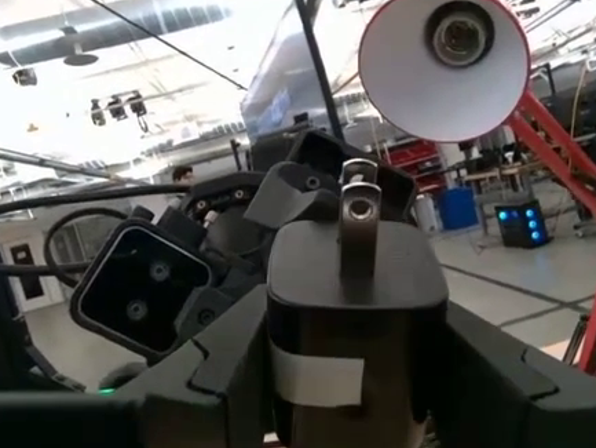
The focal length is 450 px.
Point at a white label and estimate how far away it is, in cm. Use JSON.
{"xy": [320, 381], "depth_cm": 8.1}
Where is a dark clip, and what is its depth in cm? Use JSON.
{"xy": [362, 193], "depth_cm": 8.4}
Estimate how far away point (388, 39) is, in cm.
34.8
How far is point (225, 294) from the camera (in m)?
0.177
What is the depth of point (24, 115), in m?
4.015
